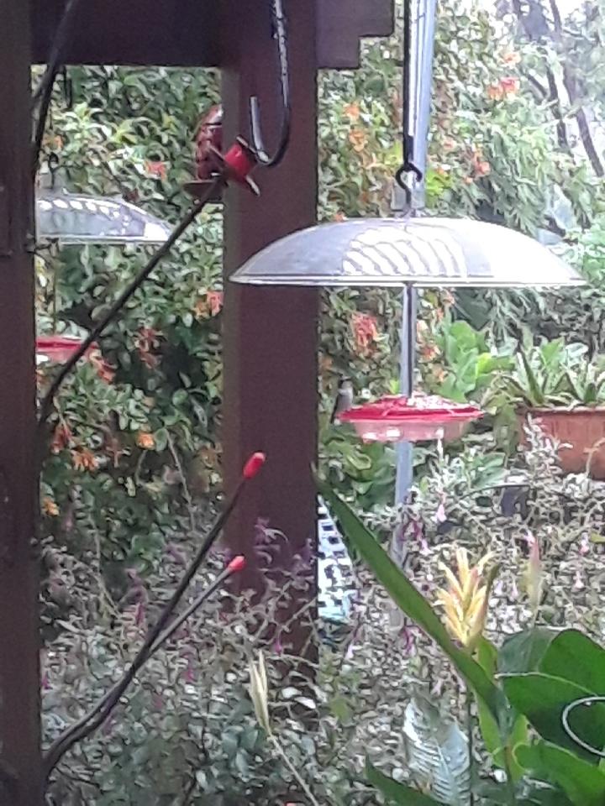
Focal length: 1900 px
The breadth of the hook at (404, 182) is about 0.03m.
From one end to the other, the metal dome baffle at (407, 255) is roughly 0.35m.
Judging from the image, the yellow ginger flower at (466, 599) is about 0.09m long.
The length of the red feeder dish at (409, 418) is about 0.18m.
